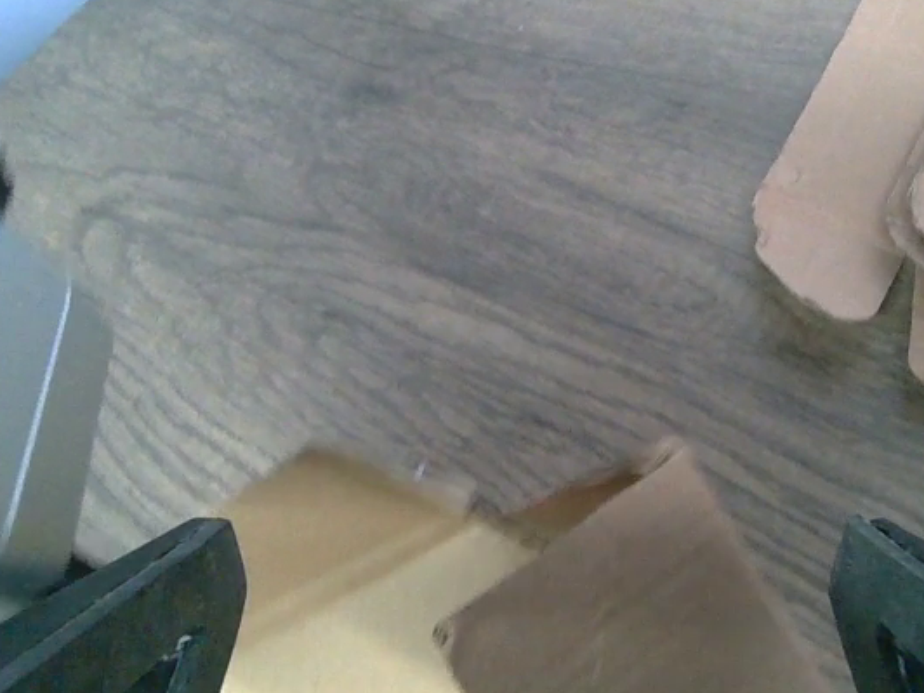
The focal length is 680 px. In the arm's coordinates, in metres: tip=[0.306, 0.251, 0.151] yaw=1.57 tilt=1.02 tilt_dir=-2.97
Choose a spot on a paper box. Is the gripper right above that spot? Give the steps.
Paper box: pixel (349, 645)
Spot straight below the gripper: (655, 653)
Gap right in the image ≈ -0.068 m
Gap up in the image ≈ -0.003 m
Image right, in the arm's axes = (cos(yaw), sin(yaw)) = (cos(1.57), sin(1.57)) = (0.001, 1.000)
Image up, in the arm's axes = (-sin(yaw), cos(yaw)) = (-1.000, 0.001)
Move = gap right * image right + gap up * image up = -0.068 * (0.001, 1.000) + (-0.003) * (-1.000, 0.001) = (0.003, -0.068) m
Target = tip + move = (0.306, 0.251) + (0.003, -0.068) = (0.309, 0.183) m
Length of the move = sqrt(0.003^2 + (-0.068)^2) = 0.068 m
Lined up (within 0.02 m)? 0.068 >= 0.02, so no
